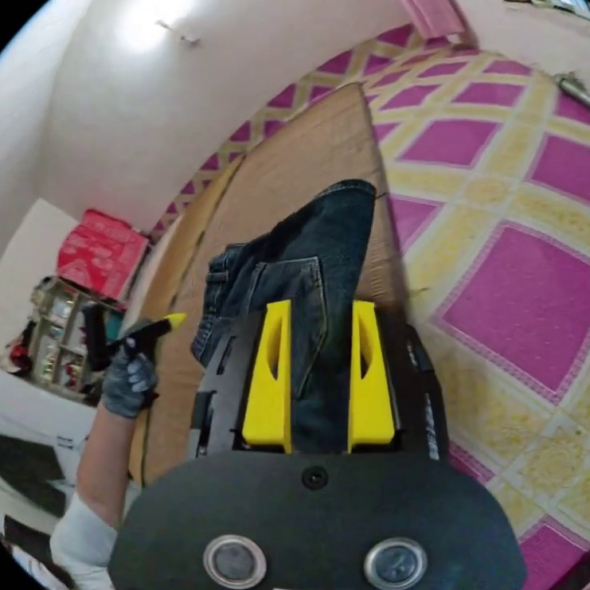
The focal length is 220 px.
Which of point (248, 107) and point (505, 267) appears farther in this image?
point (248, 107)

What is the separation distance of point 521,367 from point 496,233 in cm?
19.8

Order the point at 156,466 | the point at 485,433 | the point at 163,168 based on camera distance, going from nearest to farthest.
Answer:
the point at 485,433, the point at 156,466, the point at 163,168

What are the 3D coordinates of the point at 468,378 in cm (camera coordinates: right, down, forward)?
(20.4, 9.9, 20.4)

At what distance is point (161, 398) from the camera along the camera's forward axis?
75.9 cm

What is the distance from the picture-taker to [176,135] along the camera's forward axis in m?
1.60

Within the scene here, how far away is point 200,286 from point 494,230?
0.95 meters

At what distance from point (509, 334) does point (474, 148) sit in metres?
0.40

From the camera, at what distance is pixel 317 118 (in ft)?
3.26

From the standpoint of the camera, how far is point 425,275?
30.2 centimetres

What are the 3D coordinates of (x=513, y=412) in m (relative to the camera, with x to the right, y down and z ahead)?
(0.238, 0.130, 0.149)

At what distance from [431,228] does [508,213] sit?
13.4 cm

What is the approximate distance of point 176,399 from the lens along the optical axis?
26.32 inches

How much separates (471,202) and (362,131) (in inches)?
20.51

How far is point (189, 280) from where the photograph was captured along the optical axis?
102.7cm

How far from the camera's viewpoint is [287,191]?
0.75 metres

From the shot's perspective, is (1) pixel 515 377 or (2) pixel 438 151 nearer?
(1) pixel 515 377

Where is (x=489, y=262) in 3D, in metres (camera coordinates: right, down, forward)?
(0.268, -0.049, 0.238)

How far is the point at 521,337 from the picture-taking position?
0.18 metres

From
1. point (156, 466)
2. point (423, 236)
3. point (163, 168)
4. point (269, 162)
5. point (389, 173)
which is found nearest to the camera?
point (423, 236)

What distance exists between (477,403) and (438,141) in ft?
1.80

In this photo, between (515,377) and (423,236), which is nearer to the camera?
(515,377)

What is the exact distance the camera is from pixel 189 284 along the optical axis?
1.01 meters
